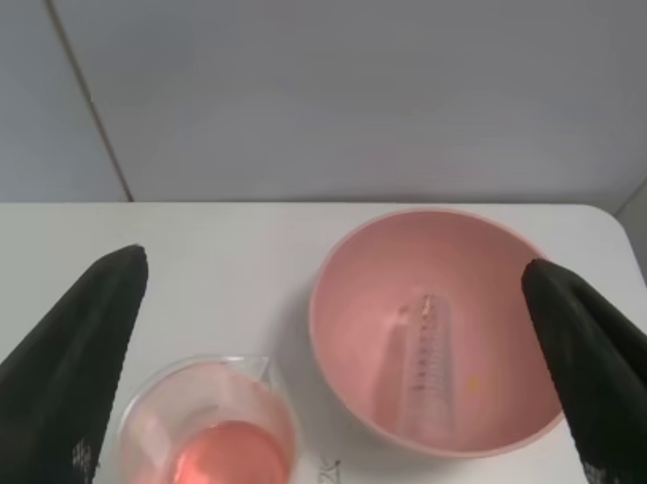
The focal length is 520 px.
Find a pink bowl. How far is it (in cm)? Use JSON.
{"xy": [445, 252], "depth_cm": 33.1}
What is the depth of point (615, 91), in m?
0.321
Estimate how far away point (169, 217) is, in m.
0.405
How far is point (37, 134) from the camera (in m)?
0.351
